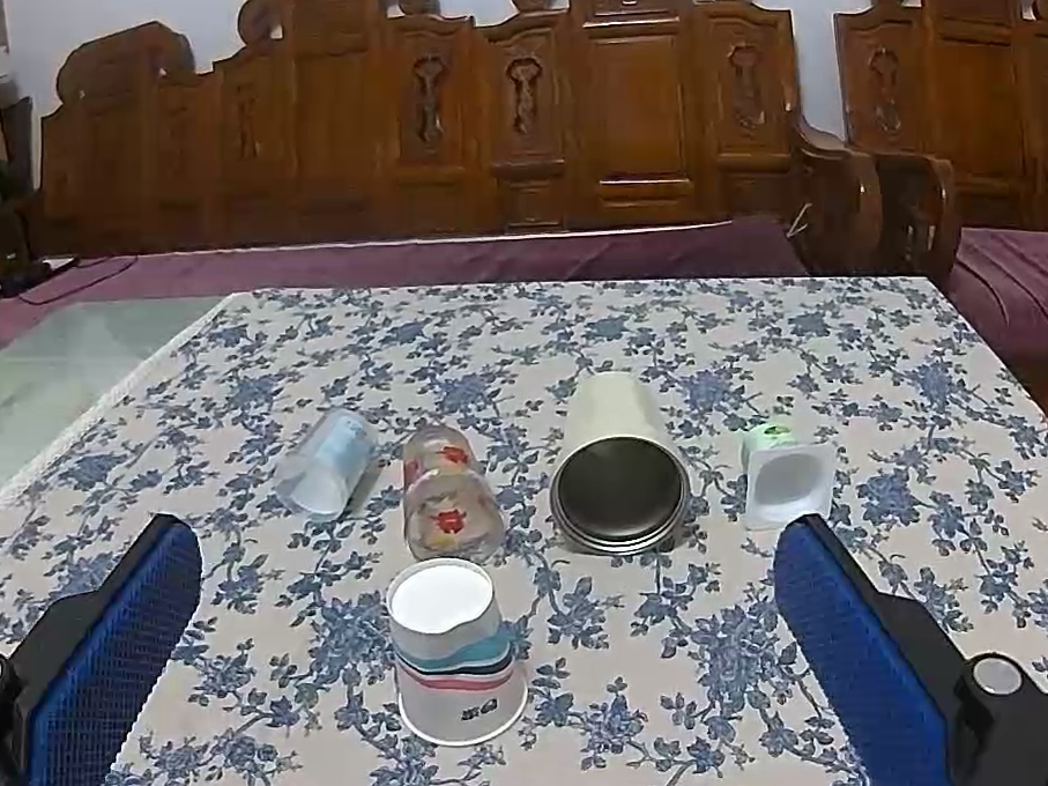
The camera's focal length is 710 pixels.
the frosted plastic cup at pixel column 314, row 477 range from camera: 50.8 centimeters
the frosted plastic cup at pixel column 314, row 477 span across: 5.3 centimeters
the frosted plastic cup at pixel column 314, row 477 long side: 8.9 centimeters
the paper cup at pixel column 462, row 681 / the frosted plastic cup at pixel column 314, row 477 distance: 23.1 centimeters
